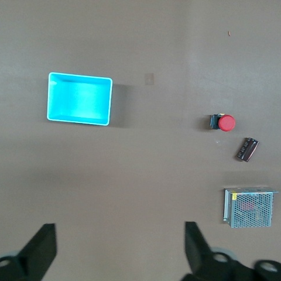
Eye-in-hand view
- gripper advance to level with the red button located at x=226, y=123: 37 cm.
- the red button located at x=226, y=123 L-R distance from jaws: Right: 22 cm.
